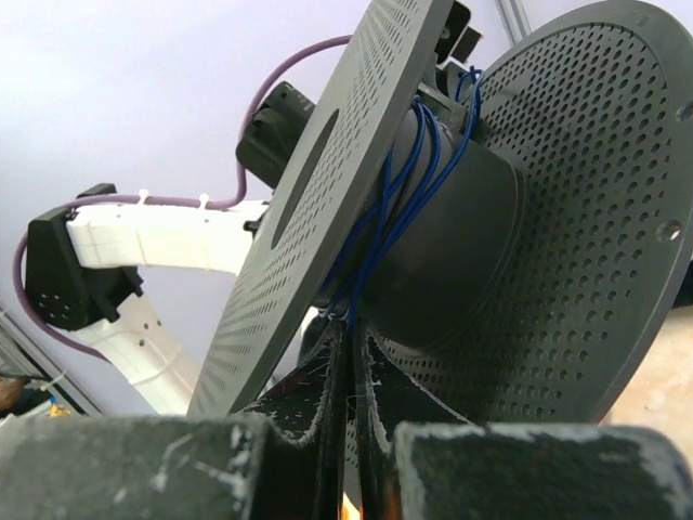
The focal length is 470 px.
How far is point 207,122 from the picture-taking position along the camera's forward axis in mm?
769

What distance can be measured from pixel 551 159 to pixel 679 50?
0.04 m

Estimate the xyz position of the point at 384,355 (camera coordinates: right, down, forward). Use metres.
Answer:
(0.009, 0.022, 0.109)

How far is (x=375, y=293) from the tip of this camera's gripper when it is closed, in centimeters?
1.5

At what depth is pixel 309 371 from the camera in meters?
0.10

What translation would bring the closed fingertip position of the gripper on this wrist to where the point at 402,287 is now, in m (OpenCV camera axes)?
(0.017, -0.012, 0.007)

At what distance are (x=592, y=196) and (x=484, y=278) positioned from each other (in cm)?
4.4

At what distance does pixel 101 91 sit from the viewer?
0.72m

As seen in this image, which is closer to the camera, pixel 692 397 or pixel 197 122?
pixel 692 397

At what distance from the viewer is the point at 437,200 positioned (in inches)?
5.94

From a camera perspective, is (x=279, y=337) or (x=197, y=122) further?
(x=197, y=122)

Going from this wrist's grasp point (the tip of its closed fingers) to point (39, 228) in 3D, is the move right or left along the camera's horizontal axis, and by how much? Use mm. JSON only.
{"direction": "left", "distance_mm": 267}

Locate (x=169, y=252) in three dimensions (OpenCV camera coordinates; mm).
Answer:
(-157, -6, 421)

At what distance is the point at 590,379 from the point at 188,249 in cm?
36.9

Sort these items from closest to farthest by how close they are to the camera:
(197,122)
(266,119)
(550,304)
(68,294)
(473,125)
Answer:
(550,304), (473,125), (266,119), (68,294), (197,122)

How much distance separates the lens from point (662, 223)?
0.10 meters

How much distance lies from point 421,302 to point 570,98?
0.269 feet

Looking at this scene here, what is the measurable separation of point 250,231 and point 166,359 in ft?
0.69

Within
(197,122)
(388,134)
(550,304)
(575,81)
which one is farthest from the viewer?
(197,122)

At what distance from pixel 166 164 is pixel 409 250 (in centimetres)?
71.2

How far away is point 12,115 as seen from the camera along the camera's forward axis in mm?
701

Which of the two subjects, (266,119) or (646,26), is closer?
(646,26)

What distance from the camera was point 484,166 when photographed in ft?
0.51

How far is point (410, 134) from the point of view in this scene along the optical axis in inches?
5.80

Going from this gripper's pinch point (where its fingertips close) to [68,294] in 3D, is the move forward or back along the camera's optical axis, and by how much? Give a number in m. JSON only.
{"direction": "forward", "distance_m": 0.286}

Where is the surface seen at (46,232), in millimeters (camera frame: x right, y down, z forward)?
(-259, -24, 412)

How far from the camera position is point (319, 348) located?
4.46 inches
